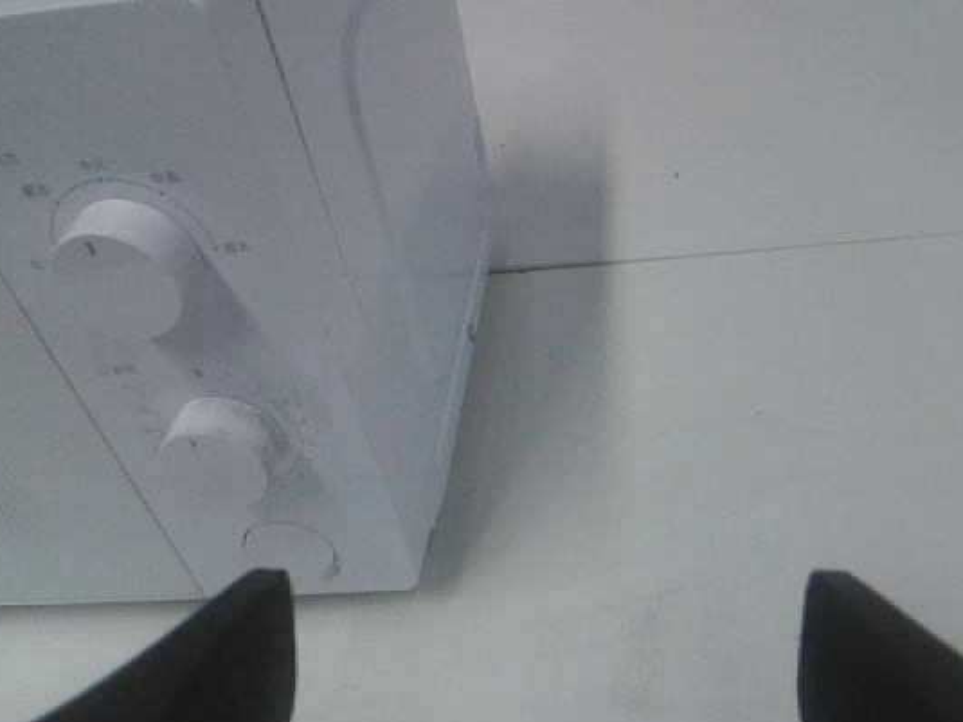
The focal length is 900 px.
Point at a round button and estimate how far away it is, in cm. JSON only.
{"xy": [126, 265], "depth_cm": 24.7}
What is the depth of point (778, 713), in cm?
32.7
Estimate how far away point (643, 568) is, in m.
0.384
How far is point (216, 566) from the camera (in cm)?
36.3
